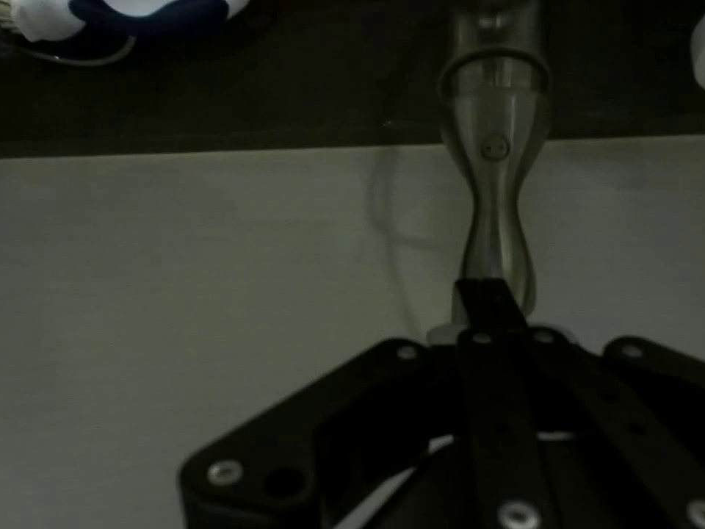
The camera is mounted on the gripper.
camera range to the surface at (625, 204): 314mm
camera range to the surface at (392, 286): 337mm
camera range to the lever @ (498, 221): 195mm
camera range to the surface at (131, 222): 391mm
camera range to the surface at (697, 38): 237mm
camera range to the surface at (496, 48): 217mm
